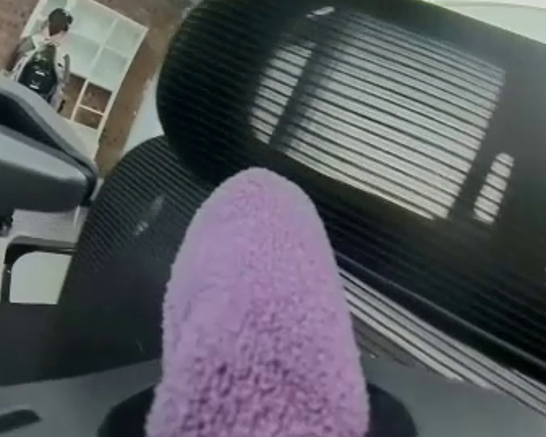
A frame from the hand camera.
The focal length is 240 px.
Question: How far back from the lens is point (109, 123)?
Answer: 2.16 meters.

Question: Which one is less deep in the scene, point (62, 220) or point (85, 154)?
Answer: Point (85, 154).

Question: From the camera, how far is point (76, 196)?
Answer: 0.10 meters.

